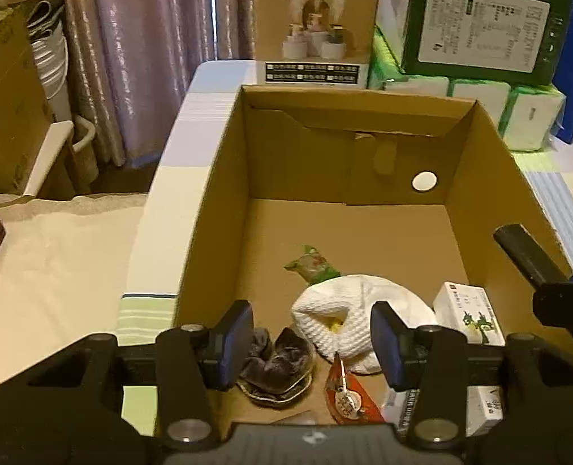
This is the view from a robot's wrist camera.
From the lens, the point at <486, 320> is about twenty-nine centimetres away.
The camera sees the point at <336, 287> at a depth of twenty-nine centimetres.
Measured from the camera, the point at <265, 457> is six centimetres away.
